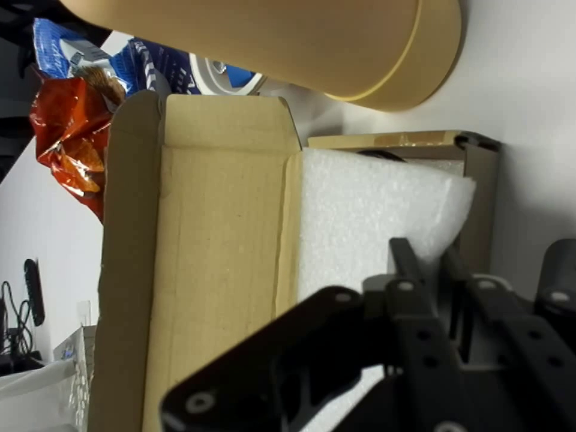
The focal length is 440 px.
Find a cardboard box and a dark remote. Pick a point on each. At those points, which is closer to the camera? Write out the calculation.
Cardboard box: pixel (203, 222), depth ≈ 33.5 cm
Dark remote: pixel (32, 267), depth ≈ 109.4 cm
Compare the depths: 33.5 < 109.4
Closer: cardboard box
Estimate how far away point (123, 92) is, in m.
0.445
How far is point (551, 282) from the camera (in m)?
0.224
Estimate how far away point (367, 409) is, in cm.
8.5
